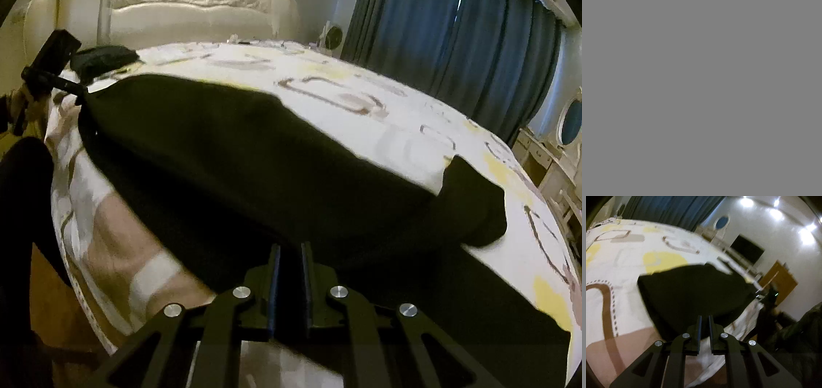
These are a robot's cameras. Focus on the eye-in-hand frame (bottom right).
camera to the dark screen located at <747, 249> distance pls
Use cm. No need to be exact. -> Depth: 197cm.
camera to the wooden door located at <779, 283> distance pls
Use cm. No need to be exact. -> Depth: 137cm.
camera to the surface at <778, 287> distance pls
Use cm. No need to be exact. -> Depth: 140cm.
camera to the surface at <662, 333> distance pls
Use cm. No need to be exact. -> Depth: 12cm.
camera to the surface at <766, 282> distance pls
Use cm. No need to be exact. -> Depth: 158cm.
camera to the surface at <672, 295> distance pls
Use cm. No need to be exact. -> Depth: 16cm.
